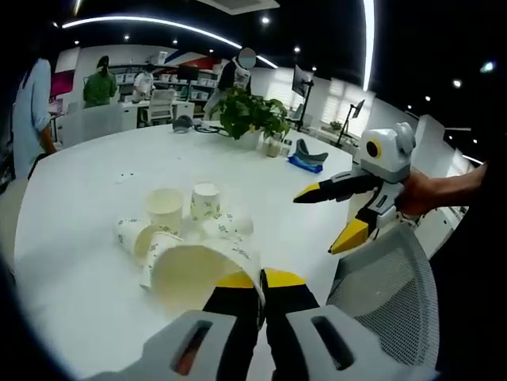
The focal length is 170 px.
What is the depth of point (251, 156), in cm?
76.9
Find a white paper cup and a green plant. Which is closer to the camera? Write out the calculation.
White paper cup: pixel (204, 204), depth ≈ 30.6 cm
Green plant: pixel (245, 113), depth ≈ 68.4 cm
Depths: 30.6 < 68.4
Closer to the camera: white paper cup
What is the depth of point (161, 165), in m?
0.512
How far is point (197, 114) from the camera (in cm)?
432.0
